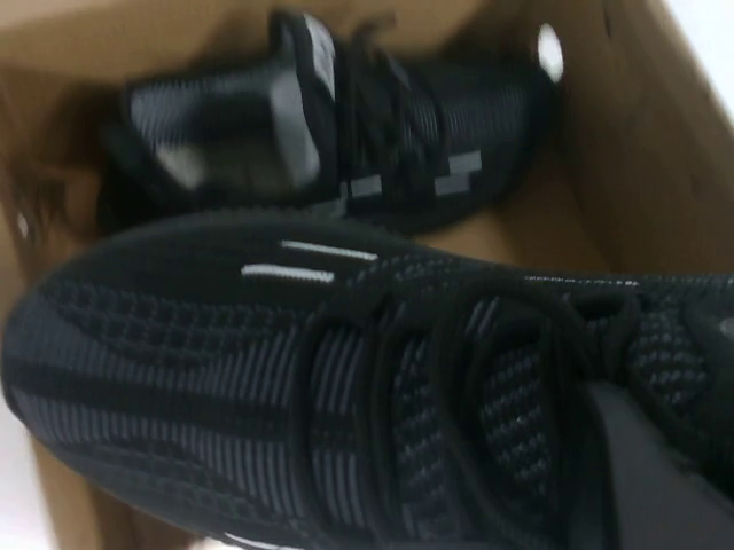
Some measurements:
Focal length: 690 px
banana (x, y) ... Not in the image.
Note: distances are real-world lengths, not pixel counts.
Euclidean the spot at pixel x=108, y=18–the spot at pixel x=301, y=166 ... 0.101 m.
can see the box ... Yes.
